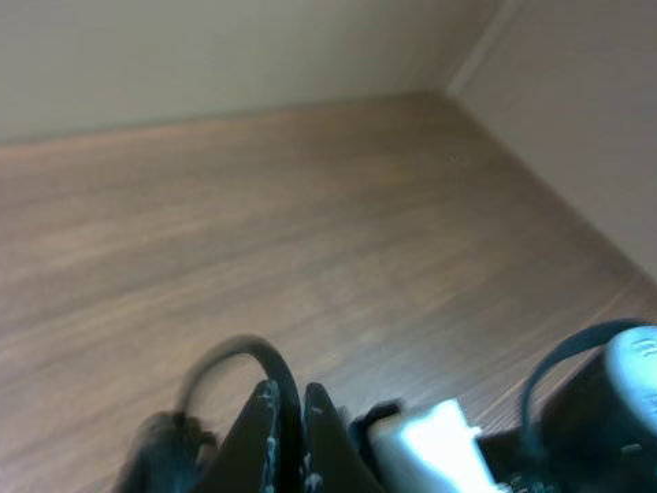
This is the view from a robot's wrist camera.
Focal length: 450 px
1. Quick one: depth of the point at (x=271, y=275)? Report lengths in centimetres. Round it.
The point at (x=271, y=275) has a depth from the camera of 49 cm.
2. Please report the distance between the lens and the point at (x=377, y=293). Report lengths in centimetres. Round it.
The depth of the point at (x=377, y=293) is 53 cm.
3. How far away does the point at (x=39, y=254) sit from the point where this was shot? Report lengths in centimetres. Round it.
The distance from the camera to the point at (x=39, y=254) is 40 cm.
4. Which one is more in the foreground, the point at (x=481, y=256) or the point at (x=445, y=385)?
Between the point at (x=445, y=385) and the point at (x=481, y=256), the nearer to the camera turns out to be the point at (x=445, y=385).
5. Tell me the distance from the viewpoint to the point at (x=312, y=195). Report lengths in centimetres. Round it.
The depth of the point at (x=312, y=195) is 60 cm.
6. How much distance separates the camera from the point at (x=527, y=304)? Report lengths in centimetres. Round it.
In this image, the depth of the point at (x=527, y=304) is roughly 62 cm.
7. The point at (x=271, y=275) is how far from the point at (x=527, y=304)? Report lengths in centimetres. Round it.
Taking depth into account, the point at (x=527, y=304) and the point at (x=271, y=275) are 36 cm apart.
